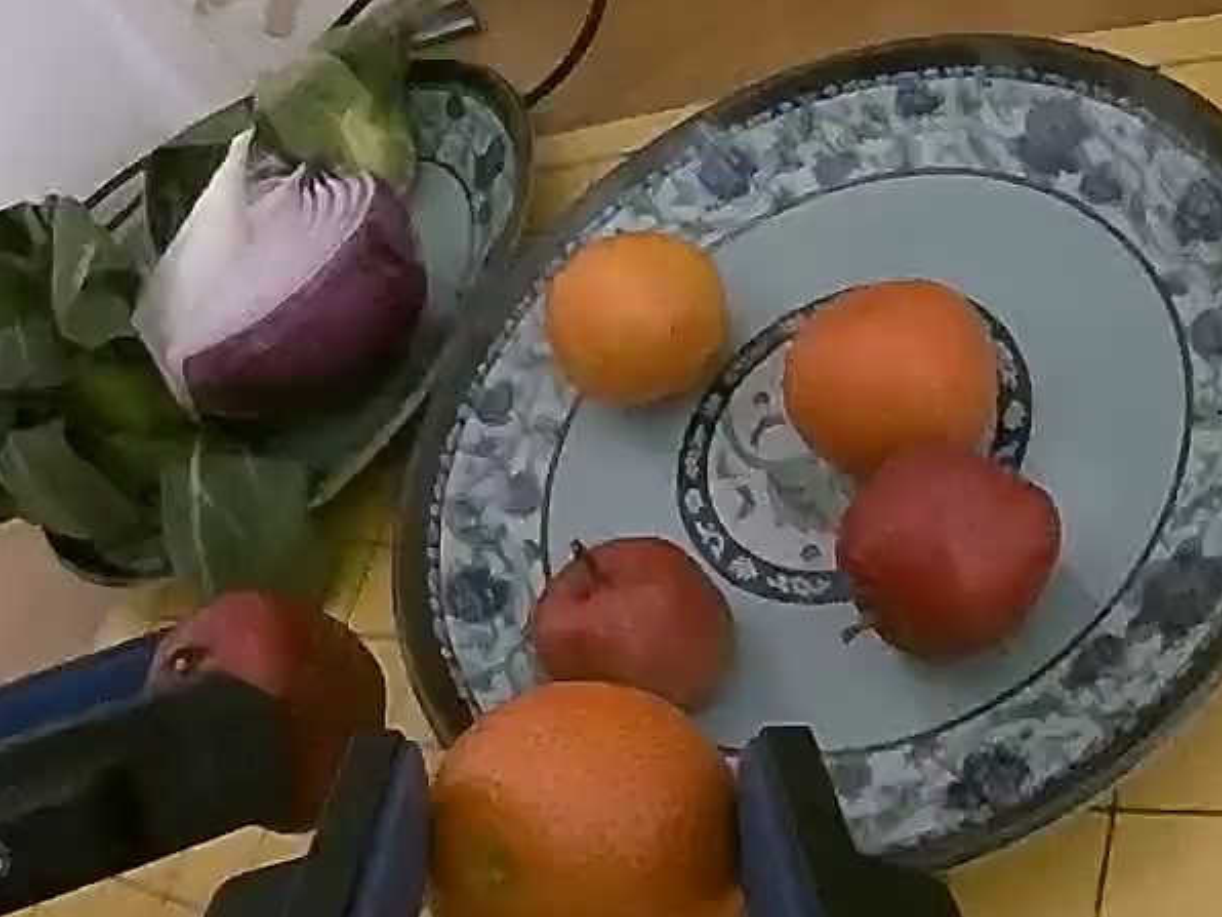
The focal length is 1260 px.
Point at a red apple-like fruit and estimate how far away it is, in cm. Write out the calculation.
Pixel: (638, 614)
Edge pixels: (542, 593), (730, 637)
Size in the image = sqrt((730 - 542)**2 + (637 - 593)**2) = 193 px
Actual size ~ 3.0 cm
Distance from the camera = focal length * actual size / size in the image = 1260 * 3.0 / 193 = 19.6 cm
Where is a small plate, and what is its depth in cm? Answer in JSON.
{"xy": [1138, 261], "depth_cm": 20.6}
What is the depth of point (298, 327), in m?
0.258
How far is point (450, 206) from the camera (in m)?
0.331
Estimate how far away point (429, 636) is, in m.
0.228
